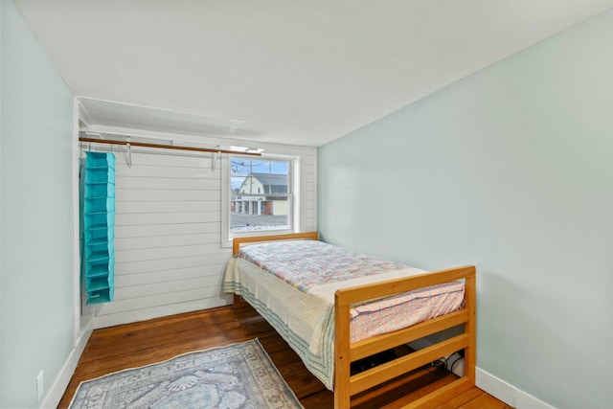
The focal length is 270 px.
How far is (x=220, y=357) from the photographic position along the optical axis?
2.23 meters

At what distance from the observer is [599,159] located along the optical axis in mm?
1330

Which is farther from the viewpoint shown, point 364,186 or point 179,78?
point 364,186

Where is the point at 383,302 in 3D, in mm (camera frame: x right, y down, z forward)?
(442, 560, 1556)

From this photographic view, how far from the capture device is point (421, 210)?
2.30 m

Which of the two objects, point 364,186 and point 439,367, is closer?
point 439,367

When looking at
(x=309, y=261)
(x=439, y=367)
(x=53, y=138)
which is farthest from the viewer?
(x=309, y=261)

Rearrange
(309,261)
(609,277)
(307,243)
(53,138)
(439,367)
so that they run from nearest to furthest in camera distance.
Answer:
(609,277) < (53,138) < (439,367) < (309,261) < (307,243)

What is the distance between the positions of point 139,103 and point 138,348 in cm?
215

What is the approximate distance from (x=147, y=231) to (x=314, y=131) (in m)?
2.21

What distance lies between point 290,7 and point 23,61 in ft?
4.34

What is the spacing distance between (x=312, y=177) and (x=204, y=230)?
1.67 metres

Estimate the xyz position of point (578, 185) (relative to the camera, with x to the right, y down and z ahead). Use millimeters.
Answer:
(1399, -98, 1395)

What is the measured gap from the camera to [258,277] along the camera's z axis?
100 inches

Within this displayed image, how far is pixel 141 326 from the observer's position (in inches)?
113

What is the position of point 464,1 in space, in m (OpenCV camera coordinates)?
(0.70, -0.91, 1.21)

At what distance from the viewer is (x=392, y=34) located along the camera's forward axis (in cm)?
145

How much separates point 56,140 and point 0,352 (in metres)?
1.23

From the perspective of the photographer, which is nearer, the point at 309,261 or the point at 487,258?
the point at 487,258

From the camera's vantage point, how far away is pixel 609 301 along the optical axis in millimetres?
1305

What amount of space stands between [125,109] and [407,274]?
2810 millimetres

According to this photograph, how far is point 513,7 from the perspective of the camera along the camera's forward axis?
1.25 m

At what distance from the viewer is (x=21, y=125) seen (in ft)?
4.23
